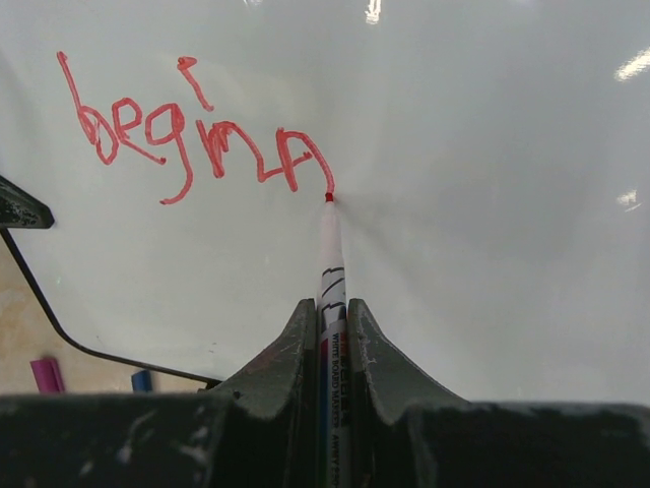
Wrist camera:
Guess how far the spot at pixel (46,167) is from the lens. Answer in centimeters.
around 20.9 cm
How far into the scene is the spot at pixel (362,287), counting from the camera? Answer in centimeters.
around 21.1 cm
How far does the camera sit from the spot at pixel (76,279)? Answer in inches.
around 10.2 in
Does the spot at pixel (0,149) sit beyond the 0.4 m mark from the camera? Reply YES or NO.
NO
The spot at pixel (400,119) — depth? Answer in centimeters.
around 15.3 cm
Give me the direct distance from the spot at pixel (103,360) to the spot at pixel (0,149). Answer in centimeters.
around 18.0 cm
